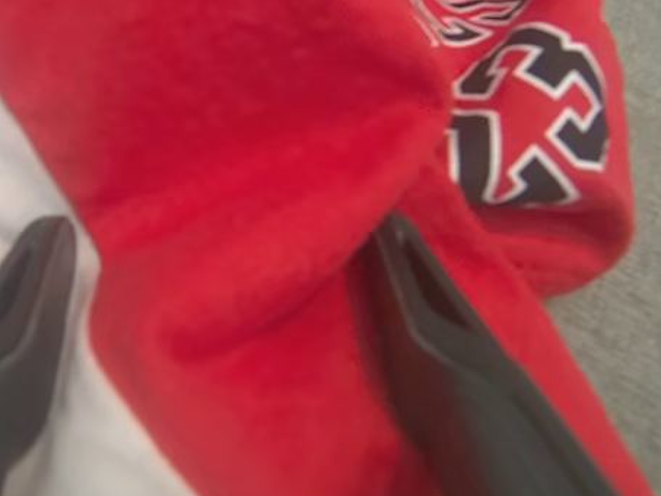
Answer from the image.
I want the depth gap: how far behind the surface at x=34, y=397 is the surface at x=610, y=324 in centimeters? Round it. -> 5 centimeters.
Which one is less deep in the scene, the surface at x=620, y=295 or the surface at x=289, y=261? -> The surface at x=289, y=261.
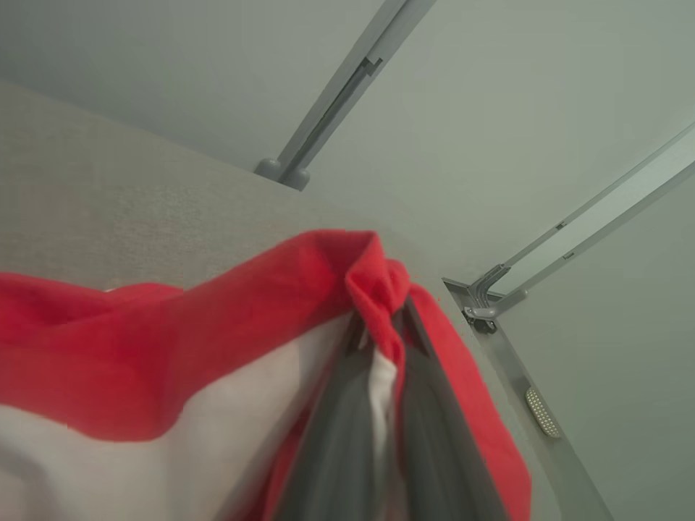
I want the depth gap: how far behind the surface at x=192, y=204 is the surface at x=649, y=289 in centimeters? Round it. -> 57 centimeters.
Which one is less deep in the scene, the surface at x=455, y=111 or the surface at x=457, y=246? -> The surface at x=455, y=111.
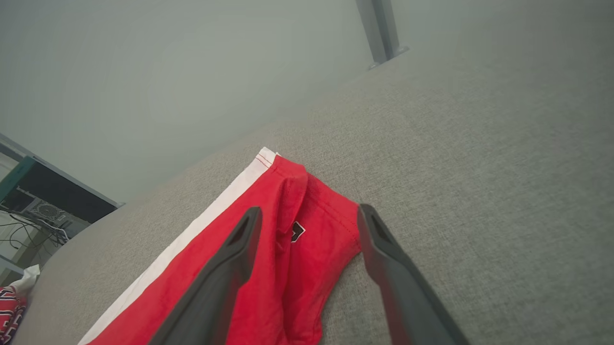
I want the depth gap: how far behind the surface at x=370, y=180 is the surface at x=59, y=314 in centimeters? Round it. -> 10 centimeters.
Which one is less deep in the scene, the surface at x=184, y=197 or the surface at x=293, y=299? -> The surface at x=293, y=299.
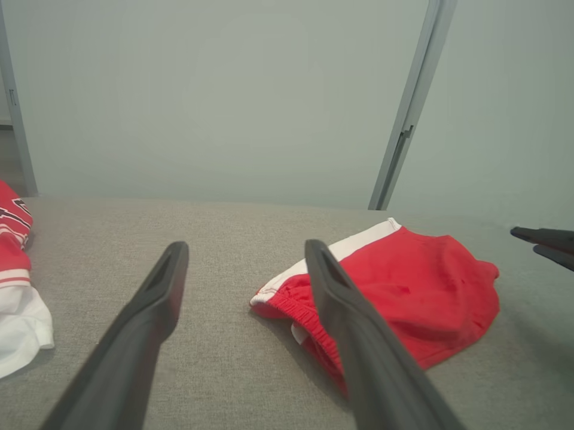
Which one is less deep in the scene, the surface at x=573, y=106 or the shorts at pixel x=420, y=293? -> The shorts at pixel x=420, y=293.
